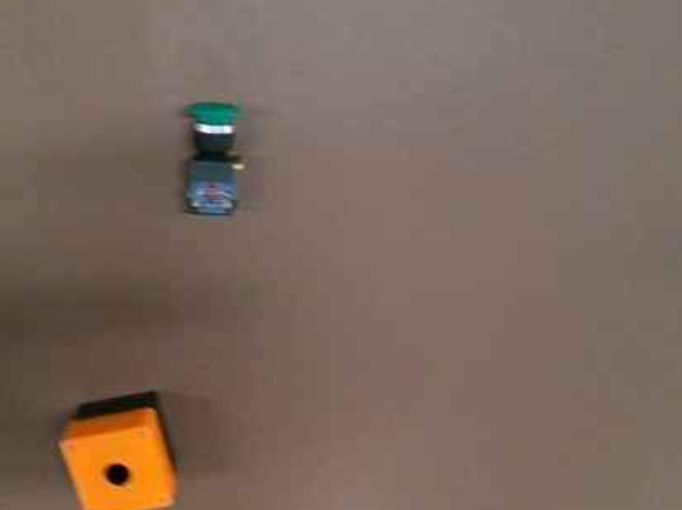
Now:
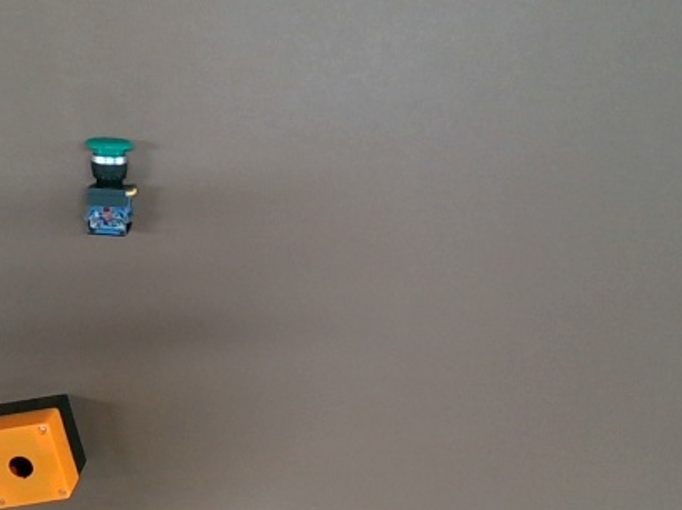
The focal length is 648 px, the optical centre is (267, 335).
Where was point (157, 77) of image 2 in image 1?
[268, 31]
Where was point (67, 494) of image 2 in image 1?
[167, 501]
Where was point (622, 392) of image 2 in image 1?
out of view
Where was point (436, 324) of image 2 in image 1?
[562, 303]
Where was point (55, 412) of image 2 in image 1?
[151, 413]
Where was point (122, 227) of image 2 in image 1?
[228, 205]
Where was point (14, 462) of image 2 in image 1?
[109, 470]
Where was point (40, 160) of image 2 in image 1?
[131, 131]
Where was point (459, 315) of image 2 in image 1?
[588, 293]
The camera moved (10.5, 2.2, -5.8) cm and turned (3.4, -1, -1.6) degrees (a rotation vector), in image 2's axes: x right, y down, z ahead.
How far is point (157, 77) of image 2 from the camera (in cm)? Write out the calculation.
Same point in image 1: (268, 31)
Lens distortion: small
With the camera's turn undone = (268, 31) rotated by (-3.4, 1, 1.6) degrees = (287, 77)
Shift in x = 287 − 157 = 130 px
Pixels from centre = 287 − 267 = 20 px
Depth = (focal length × move right − pixels from centre × move ahead) / shift = (648 × 10.5 − 20 × (-5.8)) / 130 = (6804 − (-116)) / 130 = 6920 / 130 = 53.2 cm
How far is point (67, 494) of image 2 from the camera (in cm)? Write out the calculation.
Same point in image 1: (167, 501)
Lens distortion: small
With the camera's turn undone = (167, 501) rotated by (-3.4, 1, 1.6) degrees = (172, 539)
Shift in x = 172 − 67 = 105 px
Pixels from centre = 172 − 267 = -95 px
Depth = (focal length × move right − pixels from centre × move ahead) / shift = (648 × 10.5 − (-95) × (-5.8)) / 105 = (6804 − 551) / 105 = 6253 / 105 = 59.6 cm
